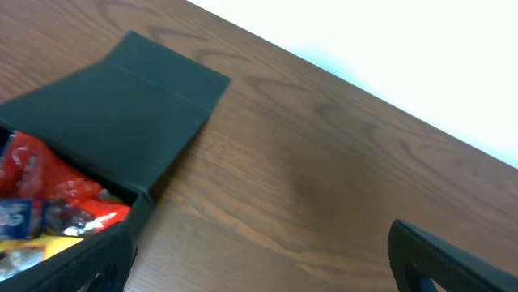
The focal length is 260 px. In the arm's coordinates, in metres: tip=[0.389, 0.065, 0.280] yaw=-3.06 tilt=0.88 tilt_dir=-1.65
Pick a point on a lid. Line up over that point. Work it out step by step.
Lid: at (121, 113)
Where the gripper would land: (214, 259)
Offset right in the image ≈ -0.141 m
Offset up in the image ≈ 0.177 m
Image right, in the arm's axes = (cos(yaw), sin(yaw)) = (cos(-3.06), sin(-3.06)) = (-0.997, -0.082)
Image up, in the arm's axes = (-sin(yaw), cos(yaw)) = (0.082, -0.997)
Move = offset right × image right + offset up × image up = -0.141 × (-0.997, -0.082) + 0.177 × (0.082, -0.997) = (0.155, -0.165) m
Target = tip + move = (0.389, 0.065) + (0.155, -0.165) = (0.544, -0.100) m
Length of the move = √(0.155² + (-0.165)²) = 0.226 m
Lined up to begin with (within 0.02 m)? 0.226 ≥ 0.02, so no
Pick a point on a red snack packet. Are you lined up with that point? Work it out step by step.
Red snack packet: at (38, 177)
Where the gripper would land: (214, 259)
Offset right in the image ≈ -0.201 m
Offset up in the image ≈ 0.078 m
Image right, in the arm's axes = (cos(yaw), sin(yaw)) = (cos(-3.06), sin(-3.06)) = (-0.997, -0.082)
Image up, in the arm's axes = (-sin(yaw), cos(yaw)) = (0.082, -0.997)
Move = offset right × image right + offset up × image up = -0.201 × (-0.997, -0.082) + 0.078 × (0.082, -0.997) = (0.207, -0.061) m
Target = tip + move = (0.389, 0.065) + (0.207, -0.061) = (0.596, 0.004) m
Length of the move = √(0.207² + (-0.061)²) = 0.216 m
Lined up (within 0.02 m)? 0.216 ≥ 0.02, so no
